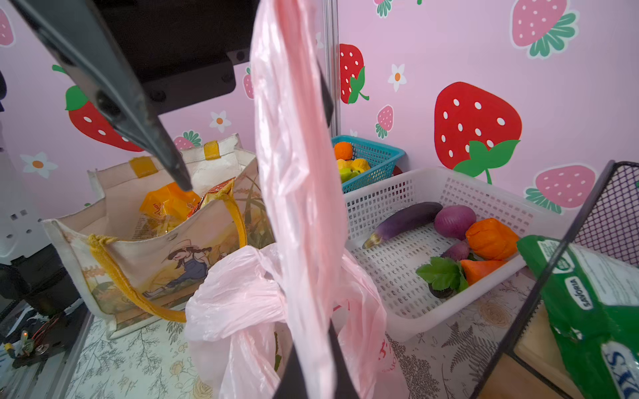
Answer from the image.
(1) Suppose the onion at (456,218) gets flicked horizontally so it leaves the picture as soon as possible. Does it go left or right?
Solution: right
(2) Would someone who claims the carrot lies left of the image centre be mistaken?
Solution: yes
